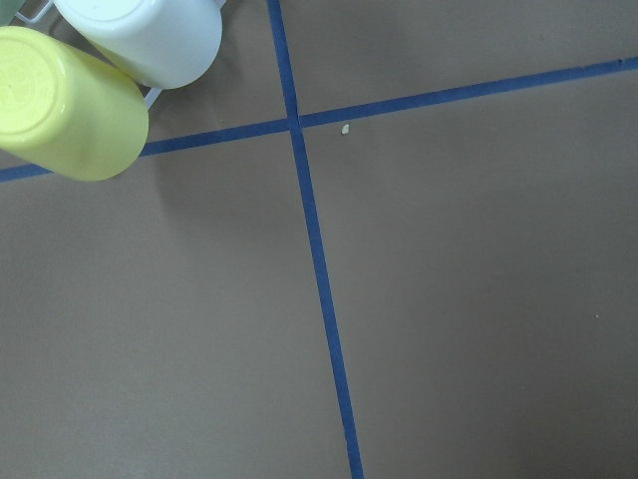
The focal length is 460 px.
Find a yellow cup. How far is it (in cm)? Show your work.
Position in the image: (74, 115)
Endpoints: (37, 164), (86, 54)
Apparent span = √((86 - 37)² + (164 - 54)²) = 120 px
Actual span ≈ 6.3 cm
Depth = focal length · actual span / apparent span = 460 · 6.3 / 120 = 24.1 cm
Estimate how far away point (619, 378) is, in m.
0.386
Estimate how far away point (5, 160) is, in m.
0.373
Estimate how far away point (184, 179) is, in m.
0.375
